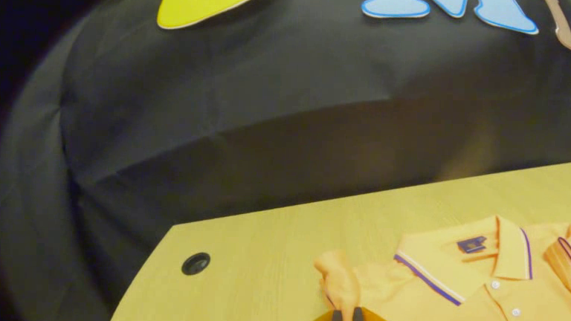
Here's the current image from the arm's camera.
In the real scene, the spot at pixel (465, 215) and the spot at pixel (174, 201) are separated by 58.6 cm, point to point.
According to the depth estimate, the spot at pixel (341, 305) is 12.4 cm from the camera.
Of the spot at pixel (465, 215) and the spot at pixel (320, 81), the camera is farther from the spot at pixel (320, 81).
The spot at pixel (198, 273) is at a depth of 30.1 cm.
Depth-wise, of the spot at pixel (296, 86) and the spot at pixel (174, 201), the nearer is the spot at pixel (296, 86).
